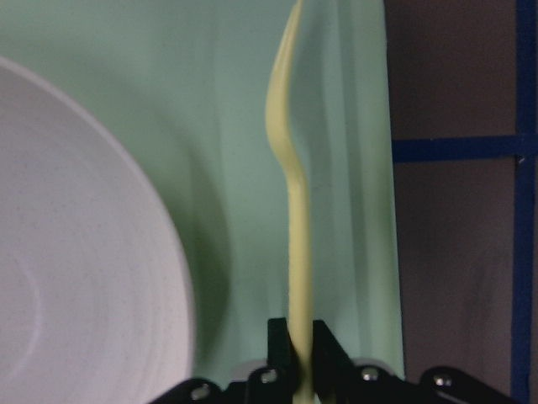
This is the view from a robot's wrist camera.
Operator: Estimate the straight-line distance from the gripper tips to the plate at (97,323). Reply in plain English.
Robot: The distance from the fingertips to the plate at (97,323) is 83 millimetres.
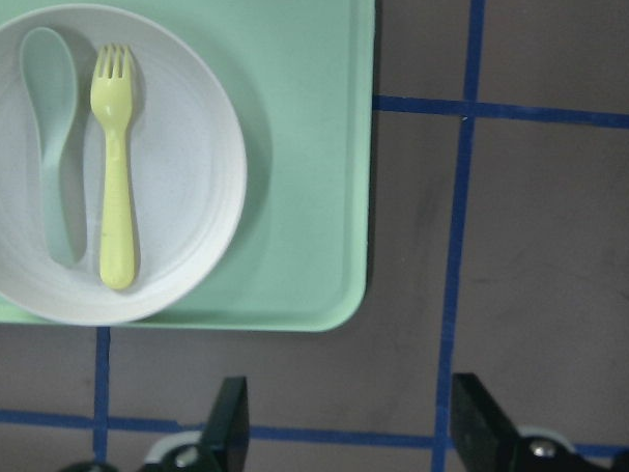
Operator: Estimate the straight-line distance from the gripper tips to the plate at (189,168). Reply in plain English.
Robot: The distance from the fingertips to the plate at (189,168) is 213 millimetres.
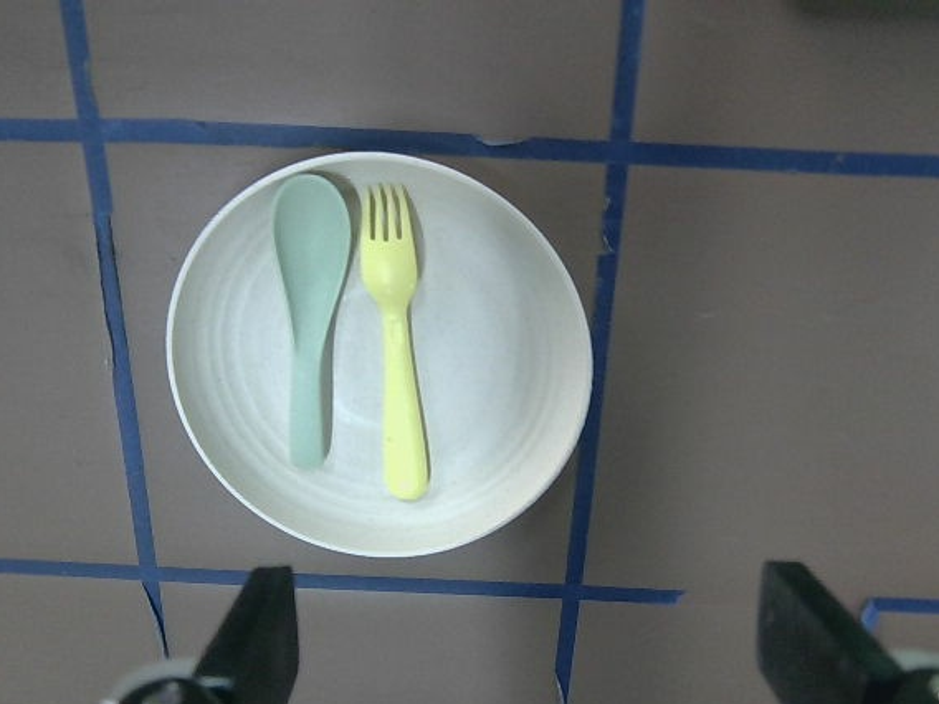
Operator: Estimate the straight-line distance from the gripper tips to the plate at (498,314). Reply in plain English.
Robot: The distance from the fingertips to the plate at (498,314) is 230 millimetres.
